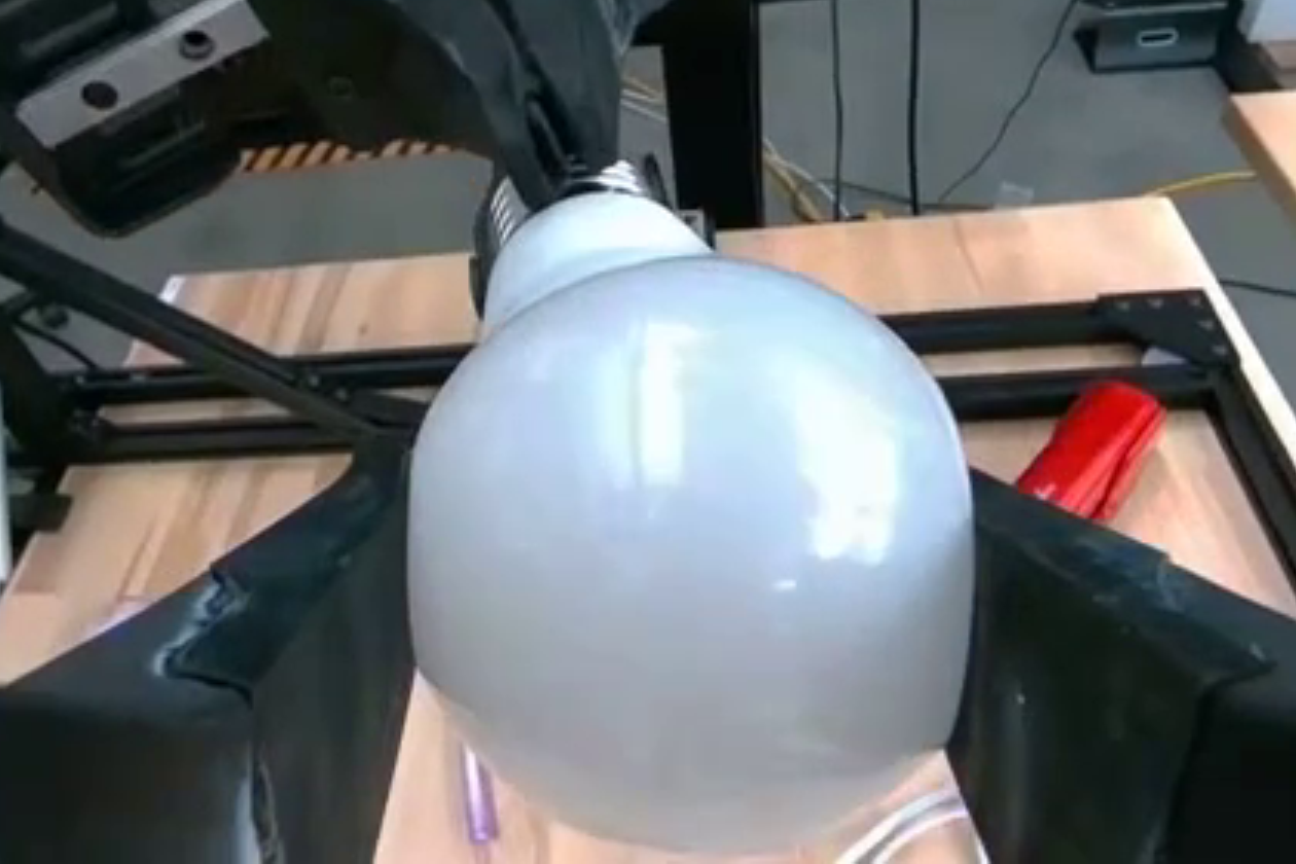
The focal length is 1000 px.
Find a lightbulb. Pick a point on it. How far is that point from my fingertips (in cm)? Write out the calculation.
Where the fingertips would meet: at (665, 485), depth ≈ 10.9 cm
Lightbulb: at (695, 519), depth ≈ 8.3 cm
Ahead = object depth − fingertip depth = 8.3 − 10.9 = -2.6 cm
Right of the fingertips ≈ 0.0 cm
Down from the fingertips ≈ -0.2 cm
Distance = √(ahead² + right² + down²) = √((-2.6)² + 0.0² + (-0.2)²) = 2.6 cm
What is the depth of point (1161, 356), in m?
0.58
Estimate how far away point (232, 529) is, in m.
0.63
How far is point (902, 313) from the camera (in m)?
0.66
